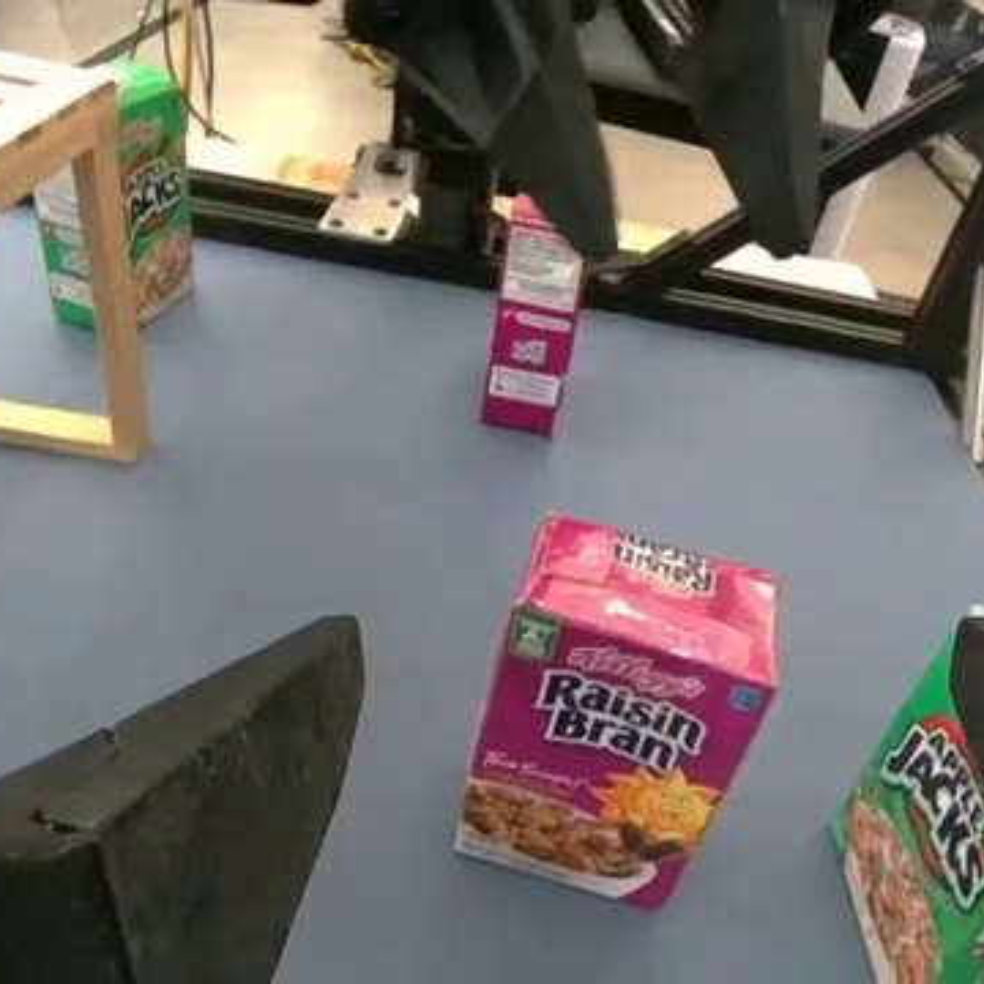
To reach the green cereal box at x=947, y=900, the pink Raisin Bran box at x=632, y=687 would have to move horizontally in the image, toward the right.
In this shot, the vertical image direction of the pink Raisin Bran box at x=632, y=687 with respect to the green cereal box at x=947, y=900 is up.
